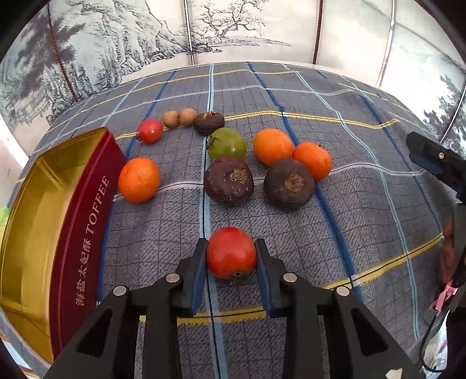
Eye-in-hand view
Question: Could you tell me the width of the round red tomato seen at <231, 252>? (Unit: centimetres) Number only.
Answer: 2.9

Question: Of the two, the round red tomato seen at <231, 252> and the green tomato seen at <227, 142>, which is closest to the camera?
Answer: round red tomato

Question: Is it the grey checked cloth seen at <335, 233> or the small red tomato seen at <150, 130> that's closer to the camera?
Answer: grey checked cloth

